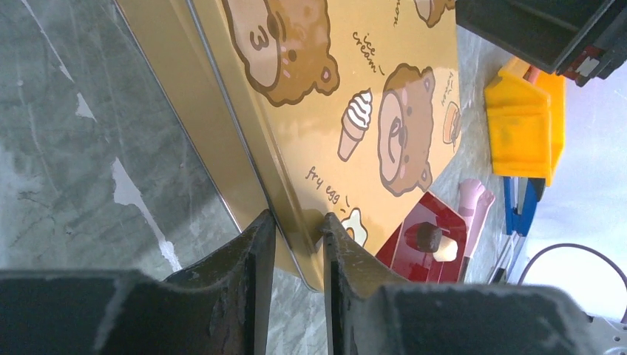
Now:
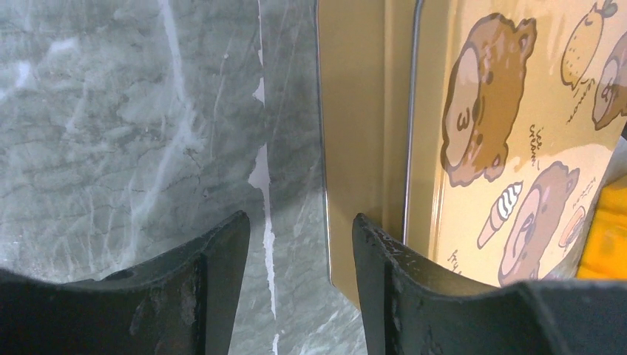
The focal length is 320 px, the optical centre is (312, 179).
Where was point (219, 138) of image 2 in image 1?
[57, 170]
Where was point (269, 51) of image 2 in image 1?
[73, 64]
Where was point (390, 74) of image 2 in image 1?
[192, 46]
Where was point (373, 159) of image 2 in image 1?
[222, 133]
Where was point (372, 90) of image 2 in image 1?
[188, 68]
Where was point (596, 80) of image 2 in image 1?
out of view
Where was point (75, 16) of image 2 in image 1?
out of view
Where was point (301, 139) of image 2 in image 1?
[156, 140]
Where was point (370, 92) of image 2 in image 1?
[188, 71]
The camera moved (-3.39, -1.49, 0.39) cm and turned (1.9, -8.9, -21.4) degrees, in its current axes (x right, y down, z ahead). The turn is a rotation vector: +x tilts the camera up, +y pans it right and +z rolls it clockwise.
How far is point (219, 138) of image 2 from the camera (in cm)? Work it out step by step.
In image 1: (57, 170)
Lens distortion: small
Without the rotation = (57, 170) rotated by (-1.9, 8.9, 21.4) degrees = (146, 106)
Disparity in x = 146 - 219 = -73 px
Pixels from centre = 146 - 312 = -166 px
Depth = (focal length * move right - pixels from centre * move ahead) / disparity = (320 * (-3.39) - (-166) * 0.39) / (-73) = (-1084.8 - (-64.74)) / (-73) = -1020.06 / (-73) = 14.0 cm
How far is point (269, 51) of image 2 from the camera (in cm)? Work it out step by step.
In image 1: (73, 64)
Lens distortion: small
Without the rotation = (73, 64) rotated by (-1.9, 8.9, 21.4) degrees = (193, 22)
Disparity in x = 193 - 269 = -76 px
Pixels from centre = 193 - 312 = -119 px
Depth = (focal length * move right - pixels from centre * move ahead) / disparity = (320 * (-3.39) - (-119) * 0.39) / (-76) = (-1084.8 - (-46.41)) / (-76) = -1038.39 / (-76) = 13.7 cm
